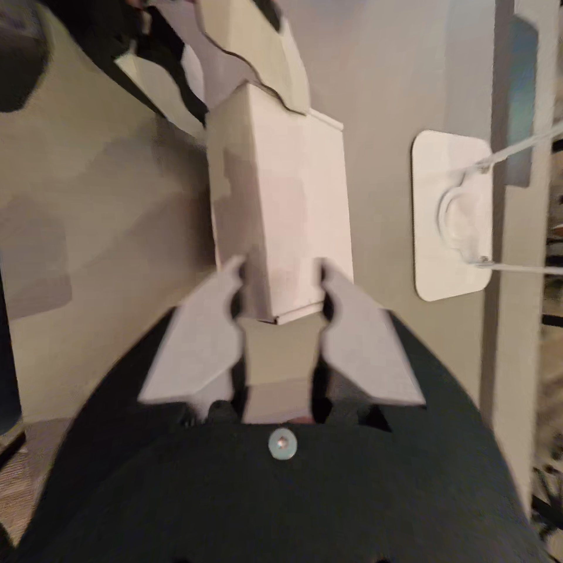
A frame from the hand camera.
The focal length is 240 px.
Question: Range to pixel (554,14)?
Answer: Roughly 401mm.

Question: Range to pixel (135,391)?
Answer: Roughly 63mm.

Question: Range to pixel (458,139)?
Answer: Roughly 331mm.

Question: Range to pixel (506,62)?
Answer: Roughly 364mm.

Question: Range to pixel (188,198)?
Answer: Roughly 213mm.

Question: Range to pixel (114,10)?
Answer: Roughly 113mm.

